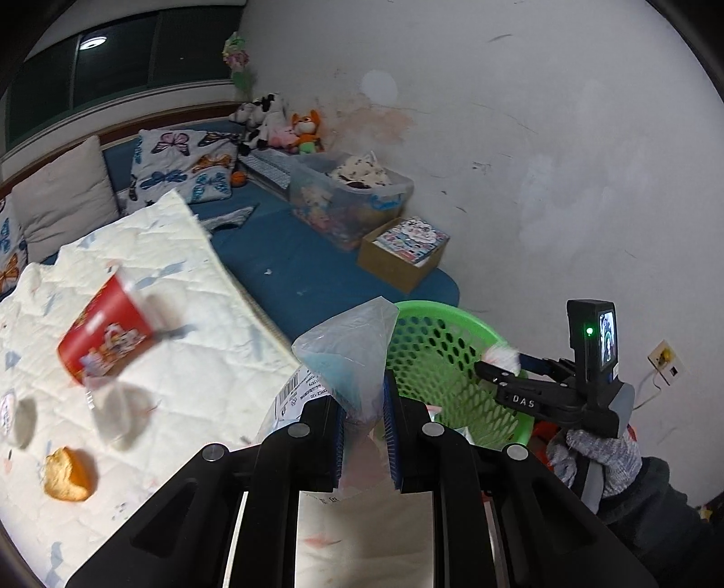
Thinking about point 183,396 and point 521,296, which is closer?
point 183,396

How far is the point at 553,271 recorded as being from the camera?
2.394ft

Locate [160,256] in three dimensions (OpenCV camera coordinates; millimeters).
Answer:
(-300, -77, 333)

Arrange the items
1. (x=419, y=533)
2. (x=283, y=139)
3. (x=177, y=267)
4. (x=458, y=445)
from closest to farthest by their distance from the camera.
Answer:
1. (x=458, y=445)
2. (x=419, y=533)
3. (x=177, y=267)
4. (x=283, y=139)

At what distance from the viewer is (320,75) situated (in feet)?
3.308

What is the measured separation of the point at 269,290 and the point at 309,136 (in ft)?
2.893

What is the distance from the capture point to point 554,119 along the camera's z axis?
20.41 inches

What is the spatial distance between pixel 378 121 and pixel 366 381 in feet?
3.768

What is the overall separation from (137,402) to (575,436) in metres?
0.402

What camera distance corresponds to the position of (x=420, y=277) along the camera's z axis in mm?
884

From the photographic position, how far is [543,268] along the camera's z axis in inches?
29.61

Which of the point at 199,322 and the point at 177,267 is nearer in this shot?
the point at 199,322

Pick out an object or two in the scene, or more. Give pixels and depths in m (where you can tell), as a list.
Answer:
- quilt (190, 317): 0.275 m
- clear plastic bag (348, 353)

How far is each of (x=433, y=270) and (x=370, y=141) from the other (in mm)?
602

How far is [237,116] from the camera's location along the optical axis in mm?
1222

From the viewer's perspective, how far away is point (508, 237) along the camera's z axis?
80.4 cm

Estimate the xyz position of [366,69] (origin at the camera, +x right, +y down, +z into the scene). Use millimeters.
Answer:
(22, -995, 849)

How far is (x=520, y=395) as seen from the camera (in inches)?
8.26
